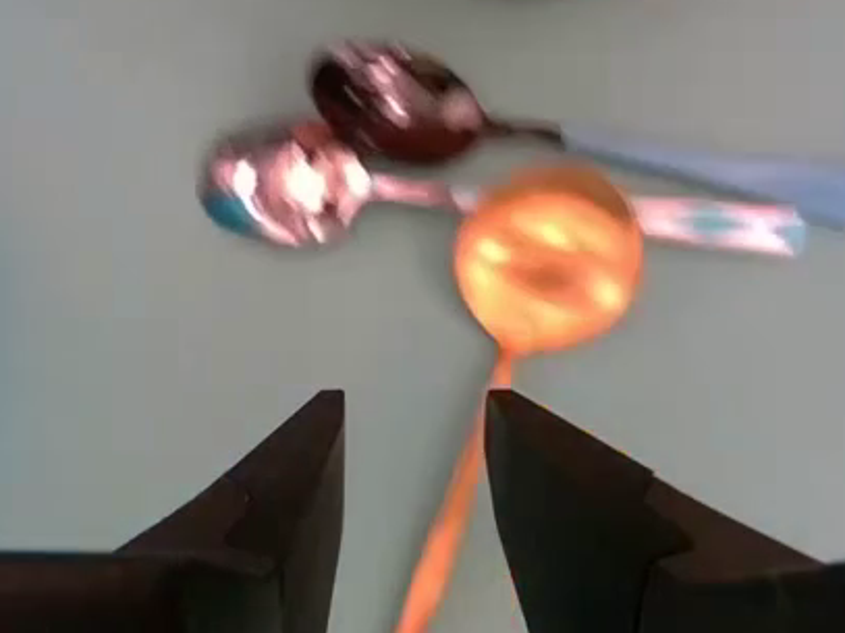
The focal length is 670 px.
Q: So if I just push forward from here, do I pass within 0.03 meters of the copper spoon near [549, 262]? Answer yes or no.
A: no
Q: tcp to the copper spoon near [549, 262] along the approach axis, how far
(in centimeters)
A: roughly 8.6 centimeters
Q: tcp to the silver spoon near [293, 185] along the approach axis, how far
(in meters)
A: roughly 0.105 meters
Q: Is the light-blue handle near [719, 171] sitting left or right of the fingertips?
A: right
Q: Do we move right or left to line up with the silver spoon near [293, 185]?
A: left
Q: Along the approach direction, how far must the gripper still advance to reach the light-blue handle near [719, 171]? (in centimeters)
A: roughly 10.8 centimeters
